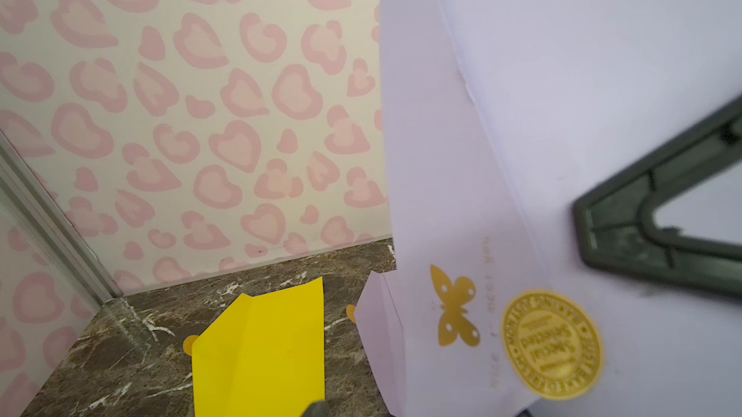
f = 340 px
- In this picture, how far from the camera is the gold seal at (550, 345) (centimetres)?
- About 8.0 centimetres from the camera.
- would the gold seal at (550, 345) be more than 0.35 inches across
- Yes
